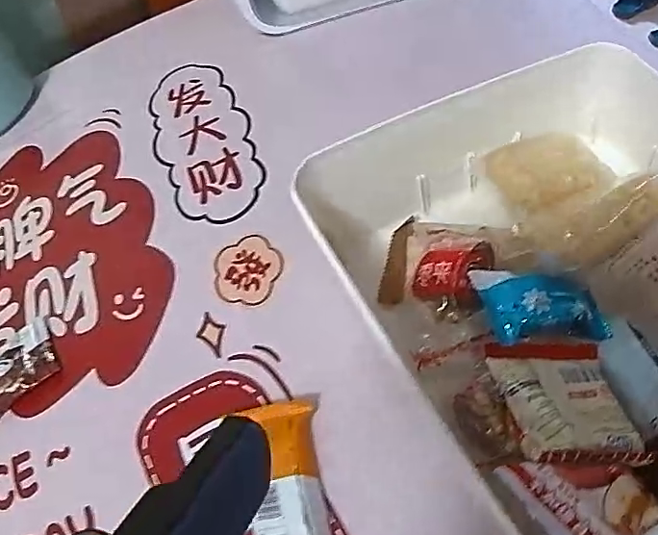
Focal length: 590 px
[request] As seen in the photo, which lies farther from the camera: point (101,240) or point (523,349)? Reply in plain English.
[reply] That would be point (101,240).
[request] As seen in the photo, which lies farther from the camera: point (364,514) or point (297,396)? Reply in plain English.
[reply] That would be point (297,396).
[request] As seen in the photo, which lies farther from the camera: point (169,464) or point (296,514)? Reply in plain English.
[reply] That would be point (169,464).
[request] How far is point (297,396) from point (30,413)? Reply in plain English.
[reply] Estimated: 7.9 in.
